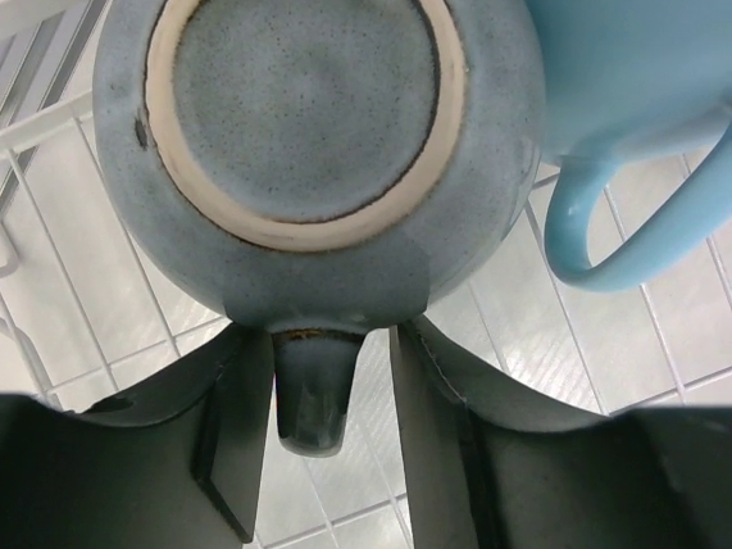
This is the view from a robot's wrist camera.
Q: Relative to where the hand is now, is the light blue cup seen at [631, 12] left or right?
A: Right!
Q: Is the grey-blue cup seen at [319, 110] less than 3 cm from where the fingers end? Answer yes or no.
A: No
